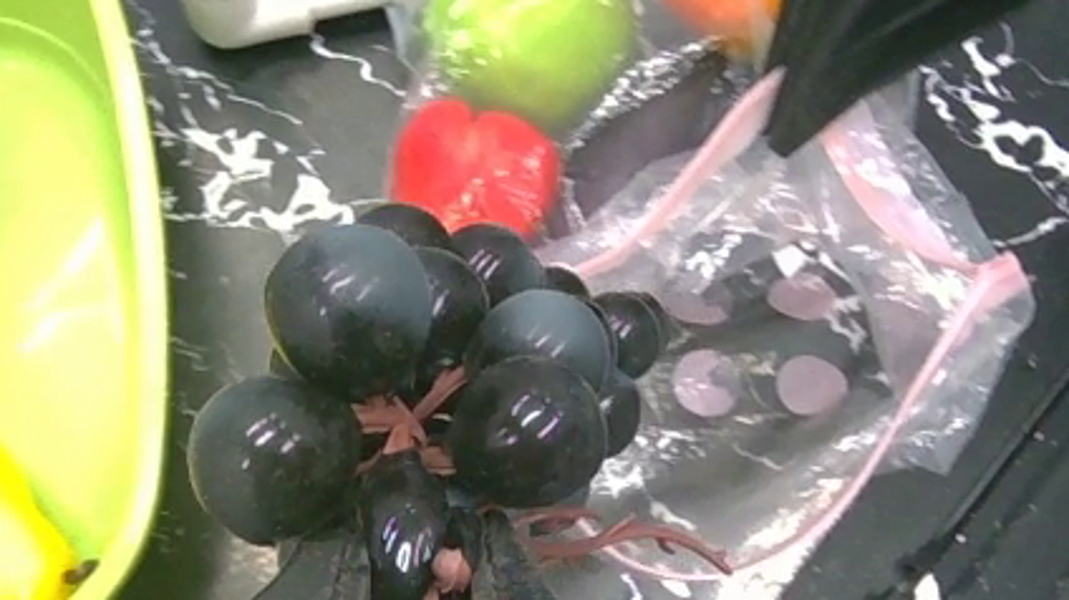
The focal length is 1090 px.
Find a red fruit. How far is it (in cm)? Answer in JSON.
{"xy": [477, 162], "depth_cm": 37.7}
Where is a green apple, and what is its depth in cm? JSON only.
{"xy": [528, 16], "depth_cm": 38.1}
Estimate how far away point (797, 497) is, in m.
0.412
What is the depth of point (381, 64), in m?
0.459
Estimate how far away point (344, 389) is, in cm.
12.7
